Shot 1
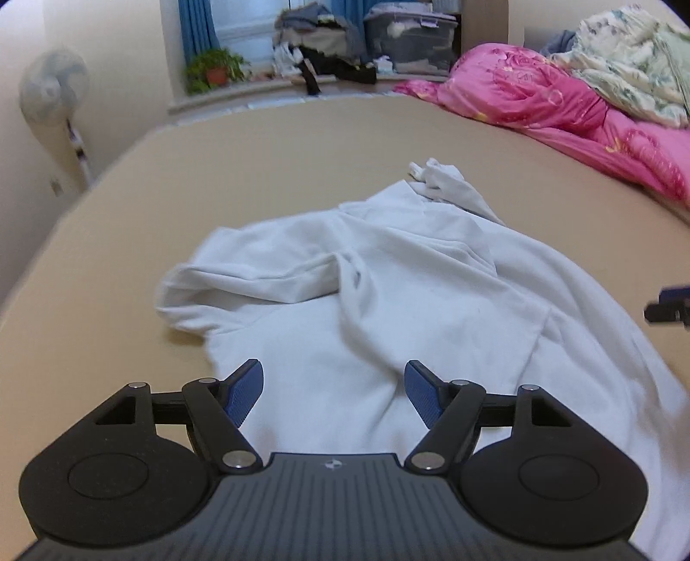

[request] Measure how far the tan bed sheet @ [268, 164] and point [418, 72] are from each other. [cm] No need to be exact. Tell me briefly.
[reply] Around 175 centimetres.
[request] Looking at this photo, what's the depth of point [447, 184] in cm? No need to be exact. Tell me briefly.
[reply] It's about 37 centimetres away.
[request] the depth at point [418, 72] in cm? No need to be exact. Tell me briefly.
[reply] I'd estimate 178 centimetres.
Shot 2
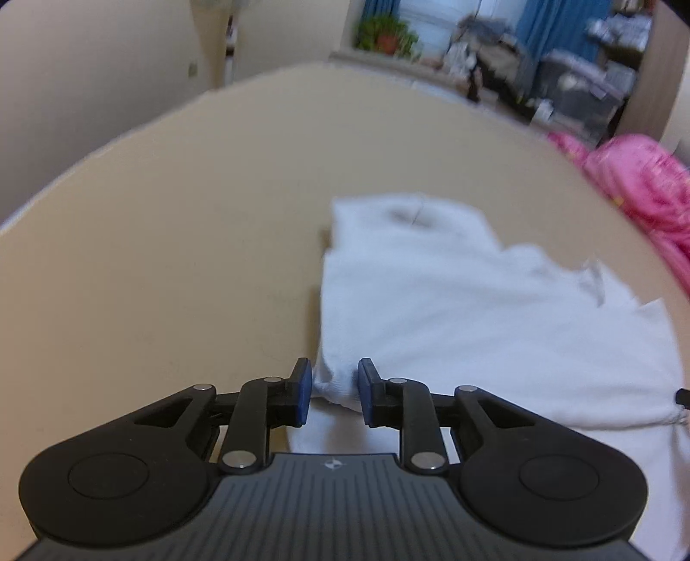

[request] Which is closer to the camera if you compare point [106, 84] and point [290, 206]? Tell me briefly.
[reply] Should be point [290, 206].
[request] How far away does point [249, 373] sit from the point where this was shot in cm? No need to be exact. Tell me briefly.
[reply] Estimated at 18 centimetres.
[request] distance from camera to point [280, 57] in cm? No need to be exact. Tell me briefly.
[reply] About 154 centimetres.
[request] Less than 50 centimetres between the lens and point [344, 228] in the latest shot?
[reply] yes
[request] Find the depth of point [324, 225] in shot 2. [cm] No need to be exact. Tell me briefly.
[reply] 30 centimetres from the camera.
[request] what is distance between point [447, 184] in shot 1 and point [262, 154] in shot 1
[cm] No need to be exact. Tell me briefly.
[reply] That's roughly 54 centimetres.
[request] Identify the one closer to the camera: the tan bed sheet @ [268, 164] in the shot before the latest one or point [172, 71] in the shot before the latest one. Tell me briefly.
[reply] I'd say the tan bed sheet @ [268, 164] in the shot before the latest one.
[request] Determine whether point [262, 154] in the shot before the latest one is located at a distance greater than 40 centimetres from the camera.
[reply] yes
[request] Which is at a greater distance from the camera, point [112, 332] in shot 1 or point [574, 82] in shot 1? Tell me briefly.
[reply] Point [574, 82] in shot 1, by depth.
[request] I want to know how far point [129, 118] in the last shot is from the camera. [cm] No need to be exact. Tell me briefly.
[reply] Looks like 119 centimetres.
